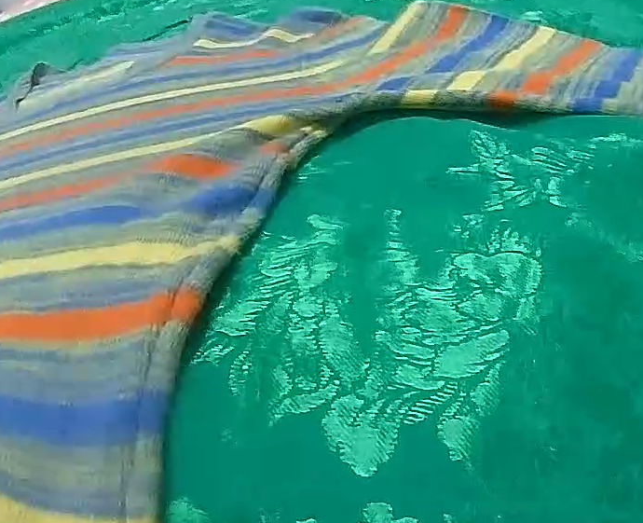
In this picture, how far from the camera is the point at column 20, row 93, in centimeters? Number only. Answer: 41.2
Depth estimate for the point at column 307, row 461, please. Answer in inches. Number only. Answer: 4.2
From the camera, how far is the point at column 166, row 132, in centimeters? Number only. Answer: 24.2
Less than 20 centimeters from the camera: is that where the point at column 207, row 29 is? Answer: No.
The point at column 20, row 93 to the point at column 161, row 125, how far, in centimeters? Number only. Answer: 25.2
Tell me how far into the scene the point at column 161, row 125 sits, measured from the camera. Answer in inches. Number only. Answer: 10.0
